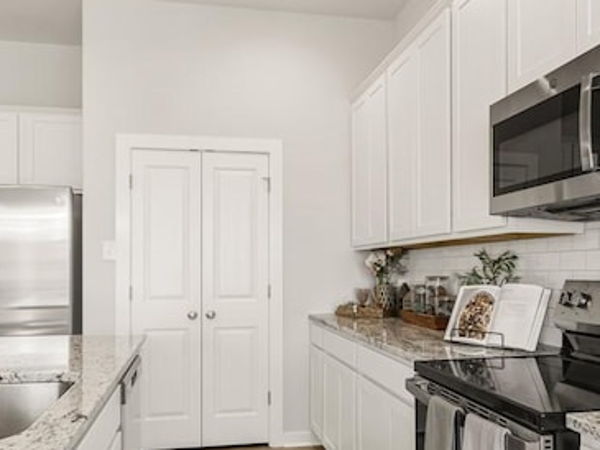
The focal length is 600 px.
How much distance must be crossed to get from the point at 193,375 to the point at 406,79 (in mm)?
2328

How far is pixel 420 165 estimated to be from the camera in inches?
116

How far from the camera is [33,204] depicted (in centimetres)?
400

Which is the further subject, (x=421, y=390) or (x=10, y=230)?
(x=10, y=230)

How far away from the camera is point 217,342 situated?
4063mm

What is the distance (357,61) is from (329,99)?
36 cm

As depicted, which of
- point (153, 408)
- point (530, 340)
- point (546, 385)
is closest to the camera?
point (546, 385)

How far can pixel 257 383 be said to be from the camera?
410 cm

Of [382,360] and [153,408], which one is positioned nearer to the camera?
[382,360]

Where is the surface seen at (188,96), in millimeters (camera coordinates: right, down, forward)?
(-750, -868, 4148)

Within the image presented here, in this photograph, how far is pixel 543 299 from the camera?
226 cm

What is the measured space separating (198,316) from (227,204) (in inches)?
30.6

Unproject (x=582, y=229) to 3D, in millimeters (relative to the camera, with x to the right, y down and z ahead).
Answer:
(1044, 16, 2193)

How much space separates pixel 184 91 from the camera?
4.14 m

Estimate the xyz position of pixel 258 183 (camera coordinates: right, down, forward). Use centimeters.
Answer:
(-28, -29, 418)

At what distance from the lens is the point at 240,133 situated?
420 centimetres

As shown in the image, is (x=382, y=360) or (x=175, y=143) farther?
(x=175, y=143)

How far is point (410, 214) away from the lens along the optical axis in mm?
3075

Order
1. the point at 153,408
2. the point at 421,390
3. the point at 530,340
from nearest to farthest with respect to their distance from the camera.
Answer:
the point at 421,390 → the point at 530,340 → the point at 153,408

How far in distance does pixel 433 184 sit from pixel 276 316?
1.76 meters

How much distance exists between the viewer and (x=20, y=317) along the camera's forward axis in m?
3.92

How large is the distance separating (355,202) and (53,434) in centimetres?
311

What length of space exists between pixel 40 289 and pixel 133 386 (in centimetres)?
190
